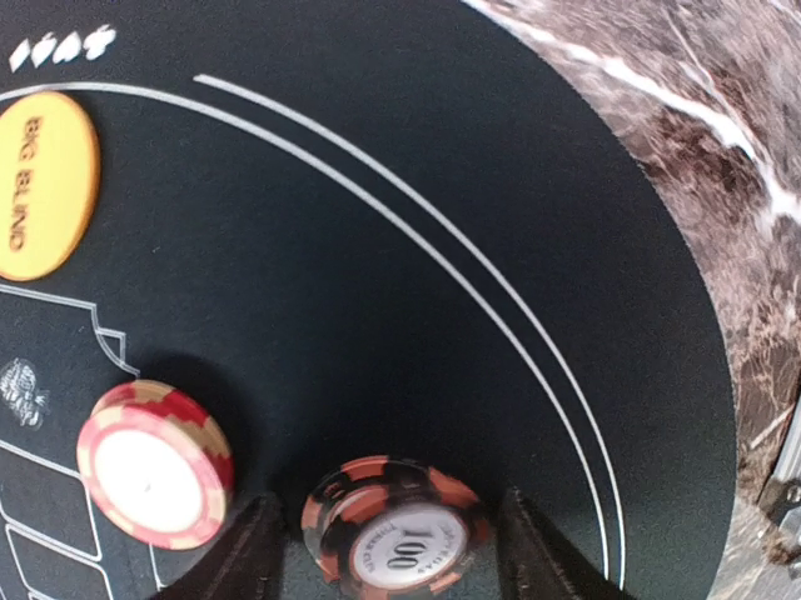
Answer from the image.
By how much, and which way, is the orange Big Blind disc seen at (44, 188) off to the side of the gripper (cm)? Number only. Use signs: + is right. -8.7
Please state the horizontal and vertical adjustment that aligns the gripper's axis with the red-and-white chip seen at (153, 465). Report lengths in cm. Number only. Count right and up as positive. -5.3, +2.0
How far does the TCP still need to travel forward to reach the level of the orange Big Blind disc seen at (44, 188) (cm)? Number only. 2.3
how much up/down does the arm need to go, in the gripper's own frame, to face the orange Big Blind disc seen at (44, 188) straight on
Report lengths in cm. Number only. Use signs: + is up. +7.8
